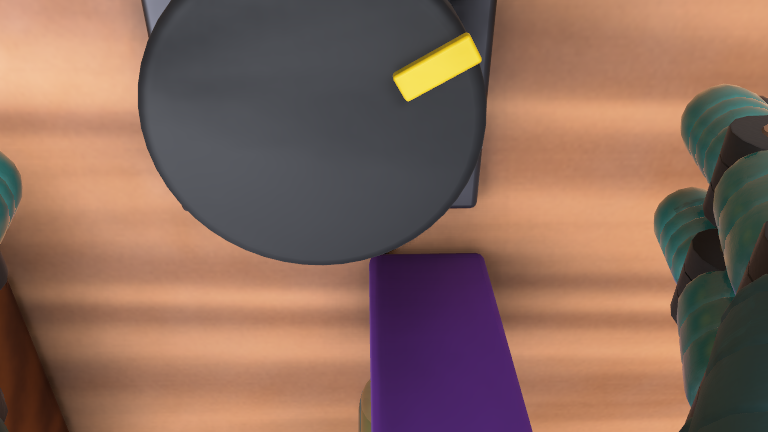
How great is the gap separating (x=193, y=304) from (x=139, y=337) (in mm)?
34

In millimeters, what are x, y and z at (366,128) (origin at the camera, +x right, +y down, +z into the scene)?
(-5, -24, 171)

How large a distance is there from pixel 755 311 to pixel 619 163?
195 millimetres

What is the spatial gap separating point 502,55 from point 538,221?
75mm

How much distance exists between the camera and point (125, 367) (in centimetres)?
30.2

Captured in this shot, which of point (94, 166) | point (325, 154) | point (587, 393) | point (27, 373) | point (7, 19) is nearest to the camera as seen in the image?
point (325, 154)

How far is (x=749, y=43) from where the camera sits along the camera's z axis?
225mm

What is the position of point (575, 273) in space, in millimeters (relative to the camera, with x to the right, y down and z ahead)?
(86, 26, 279)

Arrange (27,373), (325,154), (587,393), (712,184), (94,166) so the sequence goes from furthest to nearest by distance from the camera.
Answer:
(587,393) → (27,373) → (94,166) → (325,154) → (712,184)

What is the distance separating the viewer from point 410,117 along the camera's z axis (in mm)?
169

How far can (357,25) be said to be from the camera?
0.156 m

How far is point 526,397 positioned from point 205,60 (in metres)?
0.242

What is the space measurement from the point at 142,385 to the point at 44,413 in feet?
0.146

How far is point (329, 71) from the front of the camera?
162 mm

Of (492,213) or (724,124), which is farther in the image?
(492,213)

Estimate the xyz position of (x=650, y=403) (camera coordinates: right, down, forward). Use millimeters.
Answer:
(140, 99, 328)

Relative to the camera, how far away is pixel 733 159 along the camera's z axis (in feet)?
0.328

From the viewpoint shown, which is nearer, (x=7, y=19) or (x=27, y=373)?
(x=7, y=19)

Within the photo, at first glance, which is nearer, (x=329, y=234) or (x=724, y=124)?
(x=724, y=124)

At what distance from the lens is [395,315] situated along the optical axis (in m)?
0.234

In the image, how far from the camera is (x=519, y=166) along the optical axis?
0.817ft

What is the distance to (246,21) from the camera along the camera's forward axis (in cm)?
15.4

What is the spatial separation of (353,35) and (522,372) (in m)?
0.213
